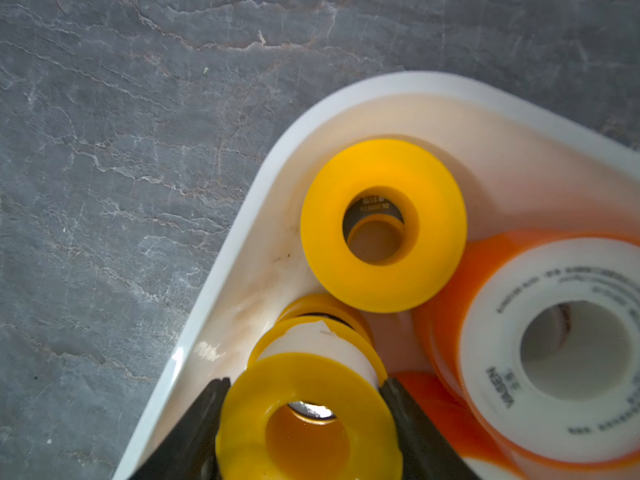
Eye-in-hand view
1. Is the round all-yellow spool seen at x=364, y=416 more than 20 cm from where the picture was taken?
no
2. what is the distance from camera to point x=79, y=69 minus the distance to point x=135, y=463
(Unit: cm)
6.6 cm
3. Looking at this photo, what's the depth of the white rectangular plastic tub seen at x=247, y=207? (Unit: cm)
8.1 cm
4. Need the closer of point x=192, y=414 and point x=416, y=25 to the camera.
point x=192, y=414
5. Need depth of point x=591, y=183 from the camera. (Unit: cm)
8.2 cm
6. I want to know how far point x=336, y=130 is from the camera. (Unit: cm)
8.4 cm
